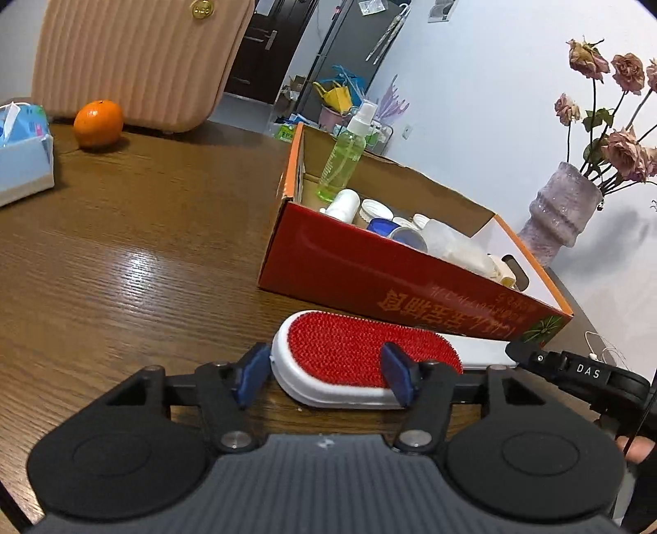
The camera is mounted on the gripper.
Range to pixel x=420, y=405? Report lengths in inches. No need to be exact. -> Approximately 3 in.
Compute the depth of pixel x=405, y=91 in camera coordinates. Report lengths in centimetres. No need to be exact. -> Approximately 182 cm.
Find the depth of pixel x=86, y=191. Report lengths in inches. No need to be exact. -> Approximately 8 in.
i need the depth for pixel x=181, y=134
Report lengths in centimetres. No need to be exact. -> Approximately 36 cm.
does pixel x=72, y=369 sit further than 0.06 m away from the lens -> Yes.
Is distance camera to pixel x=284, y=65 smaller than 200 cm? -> No.
